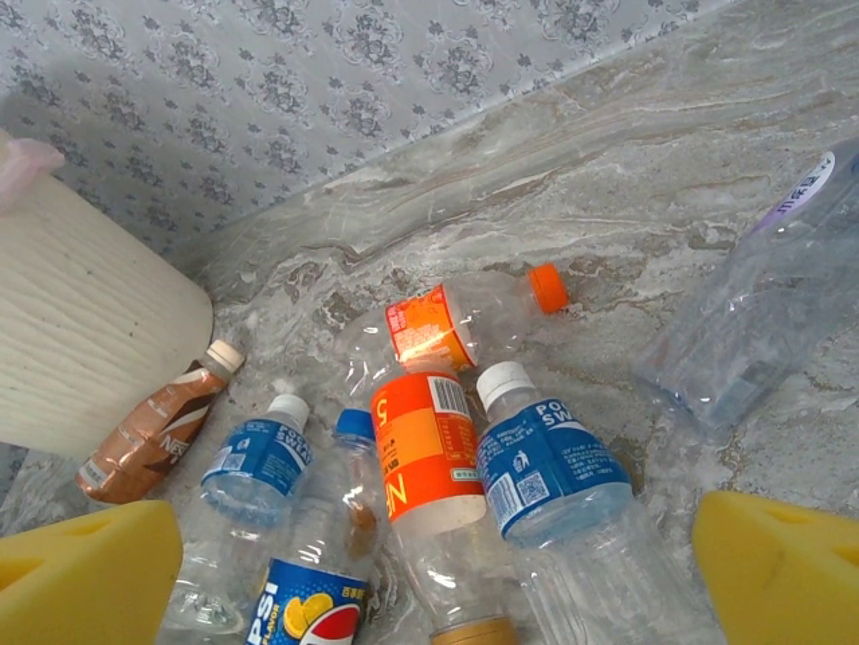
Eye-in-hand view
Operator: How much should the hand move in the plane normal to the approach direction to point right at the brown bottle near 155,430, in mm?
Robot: 235 to the left, 200 down
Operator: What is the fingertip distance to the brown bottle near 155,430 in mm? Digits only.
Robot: 426
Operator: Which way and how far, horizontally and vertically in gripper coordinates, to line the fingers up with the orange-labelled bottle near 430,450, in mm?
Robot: 1 to the left, 106 down
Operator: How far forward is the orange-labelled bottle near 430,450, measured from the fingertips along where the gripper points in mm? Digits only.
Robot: 151
